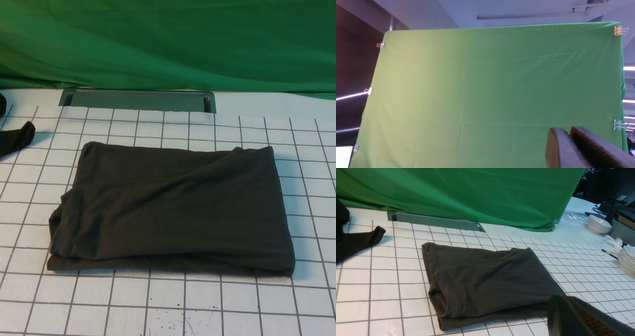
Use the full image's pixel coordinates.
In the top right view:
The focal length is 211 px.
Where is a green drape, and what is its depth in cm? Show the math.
Pixel: (487, 93)
Endpoints: (366, 103), (625, 93)
Size in the image = sqrt((625 - 366)^2 + (103 - 93)^2) = 259 px
Actual size: about 99.9 cm
Distance from the camera = focal length * actual size / size in the image = 211 * 99.9 / 259 = 81.4 cm
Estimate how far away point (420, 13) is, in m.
3.032
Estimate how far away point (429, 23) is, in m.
3.142
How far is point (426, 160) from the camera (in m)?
0.796
